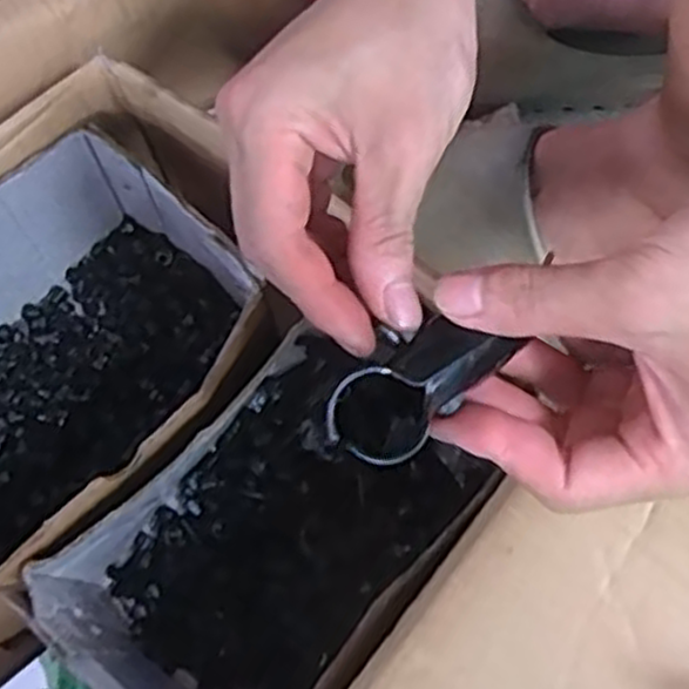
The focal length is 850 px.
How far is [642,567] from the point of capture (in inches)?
12.71

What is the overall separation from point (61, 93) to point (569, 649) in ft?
1.10

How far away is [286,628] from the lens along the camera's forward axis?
1.398 ft

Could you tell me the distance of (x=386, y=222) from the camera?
274 mm

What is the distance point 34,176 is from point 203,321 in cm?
11.8

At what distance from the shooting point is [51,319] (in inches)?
19.54

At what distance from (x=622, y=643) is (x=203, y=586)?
0.20m

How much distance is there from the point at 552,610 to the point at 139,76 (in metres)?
0.30

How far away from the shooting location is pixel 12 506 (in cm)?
45.1

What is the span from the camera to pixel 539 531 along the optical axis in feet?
1.06

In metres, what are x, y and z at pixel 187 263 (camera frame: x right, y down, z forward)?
(-0.090, -0.049, 0.485)

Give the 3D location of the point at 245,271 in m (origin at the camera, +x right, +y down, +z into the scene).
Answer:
(-0.047, -0.037, 0.401)

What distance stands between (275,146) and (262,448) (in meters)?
0.22

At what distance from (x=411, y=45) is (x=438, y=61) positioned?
11 mm

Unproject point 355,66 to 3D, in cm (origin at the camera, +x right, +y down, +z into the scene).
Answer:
(0.3, -8.7, 25.4)

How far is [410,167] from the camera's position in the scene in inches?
10.54

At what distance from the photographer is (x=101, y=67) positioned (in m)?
0.42

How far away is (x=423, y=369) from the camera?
0.28 metres
